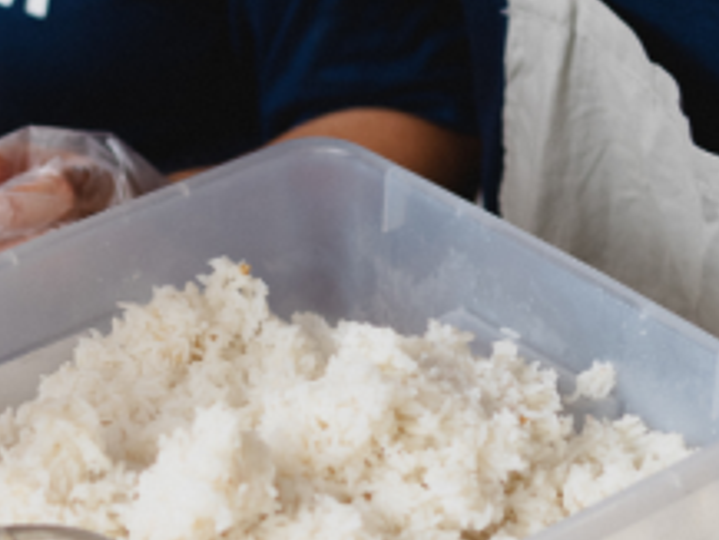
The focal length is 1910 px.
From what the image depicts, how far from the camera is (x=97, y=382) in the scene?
1160 mm

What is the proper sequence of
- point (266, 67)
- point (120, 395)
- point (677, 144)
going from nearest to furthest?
point (120, 395) → point (677, 144) → point (266, 67)

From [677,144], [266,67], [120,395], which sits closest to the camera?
[120,395]

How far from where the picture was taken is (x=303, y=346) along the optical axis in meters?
1.20

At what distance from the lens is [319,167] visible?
132 cm

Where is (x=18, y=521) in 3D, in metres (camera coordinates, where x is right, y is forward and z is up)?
(-0.18, 1.02, -0.14)

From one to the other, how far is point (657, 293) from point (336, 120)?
35 cm

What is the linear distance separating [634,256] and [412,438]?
42 cm

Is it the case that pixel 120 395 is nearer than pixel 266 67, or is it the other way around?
pixel 120 395

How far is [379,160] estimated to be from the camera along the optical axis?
130 cm

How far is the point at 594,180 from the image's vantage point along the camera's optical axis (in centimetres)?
147

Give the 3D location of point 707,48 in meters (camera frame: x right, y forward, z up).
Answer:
(0.25, 1.42, 0.16)

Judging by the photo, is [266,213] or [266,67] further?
[266,67]

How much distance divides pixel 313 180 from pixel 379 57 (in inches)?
14.2

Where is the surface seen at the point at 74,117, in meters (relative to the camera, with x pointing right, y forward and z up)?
(-0.26, 1.71, 0.14)

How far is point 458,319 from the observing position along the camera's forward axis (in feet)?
4.20

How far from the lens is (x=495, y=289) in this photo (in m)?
1.26

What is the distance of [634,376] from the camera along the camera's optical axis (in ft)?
3.92

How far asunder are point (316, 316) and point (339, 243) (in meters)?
0.09

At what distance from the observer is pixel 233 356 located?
47.5 inches

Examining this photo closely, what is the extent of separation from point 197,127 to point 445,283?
0.54m

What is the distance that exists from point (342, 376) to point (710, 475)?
211mm

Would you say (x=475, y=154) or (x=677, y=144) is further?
(x=475, y=154)
